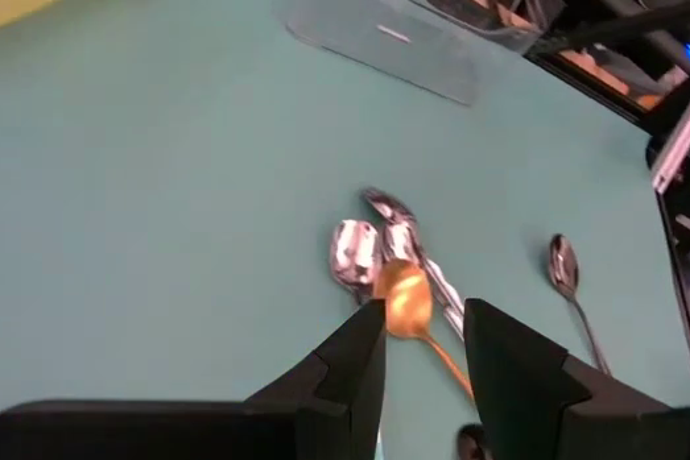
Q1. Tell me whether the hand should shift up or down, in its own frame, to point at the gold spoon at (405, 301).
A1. down

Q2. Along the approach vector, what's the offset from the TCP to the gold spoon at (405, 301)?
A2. 5.7 inches

